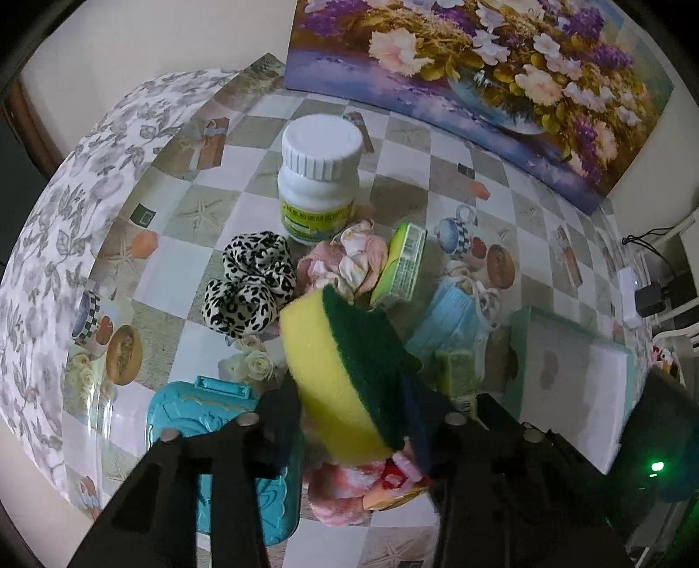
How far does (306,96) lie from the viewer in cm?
30.6

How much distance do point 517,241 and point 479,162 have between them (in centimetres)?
13.0

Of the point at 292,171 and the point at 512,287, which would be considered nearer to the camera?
the point at 292,171

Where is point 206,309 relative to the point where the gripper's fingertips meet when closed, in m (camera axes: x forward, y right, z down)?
(0.020, -0.088, -0.029)

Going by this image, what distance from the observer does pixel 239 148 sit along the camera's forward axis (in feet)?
0.833

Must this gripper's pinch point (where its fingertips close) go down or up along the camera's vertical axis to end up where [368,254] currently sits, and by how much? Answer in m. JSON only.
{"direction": "up", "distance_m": 0.067}

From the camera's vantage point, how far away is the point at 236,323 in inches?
6.47

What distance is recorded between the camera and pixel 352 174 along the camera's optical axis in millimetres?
162

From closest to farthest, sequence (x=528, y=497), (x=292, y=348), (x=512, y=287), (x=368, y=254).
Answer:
(x=528, y=497)
(x=292, y=348)
(x=368, y=254)
(x=512, y=287)

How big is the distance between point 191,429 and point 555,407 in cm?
32.8

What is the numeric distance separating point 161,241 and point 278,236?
12.0cm

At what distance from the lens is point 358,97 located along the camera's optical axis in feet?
1.009

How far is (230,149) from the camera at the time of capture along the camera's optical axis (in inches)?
9.90

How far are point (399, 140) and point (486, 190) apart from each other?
127mm

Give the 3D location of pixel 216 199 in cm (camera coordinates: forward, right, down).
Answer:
(22.9, -13.1, -10.0)

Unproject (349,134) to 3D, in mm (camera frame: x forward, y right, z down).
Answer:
(144, 1, -103)

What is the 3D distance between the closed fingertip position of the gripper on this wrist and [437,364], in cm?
7.9

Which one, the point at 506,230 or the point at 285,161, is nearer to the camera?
the point at 285,161

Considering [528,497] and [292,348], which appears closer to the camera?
[528,497]

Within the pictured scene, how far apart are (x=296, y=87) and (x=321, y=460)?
44.5cm

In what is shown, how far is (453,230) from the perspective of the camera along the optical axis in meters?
0.260

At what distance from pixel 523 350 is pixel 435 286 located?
0.102 metres

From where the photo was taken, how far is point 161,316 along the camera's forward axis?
18.7cm

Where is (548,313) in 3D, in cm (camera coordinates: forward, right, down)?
(21.4, 20.0, 1.3)

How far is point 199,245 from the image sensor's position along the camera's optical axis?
212 millimetres

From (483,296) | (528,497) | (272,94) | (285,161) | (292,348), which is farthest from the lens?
(272,94)

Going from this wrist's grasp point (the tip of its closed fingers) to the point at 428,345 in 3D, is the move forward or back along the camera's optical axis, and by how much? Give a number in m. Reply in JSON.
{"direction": "forward", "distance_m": 0.065}
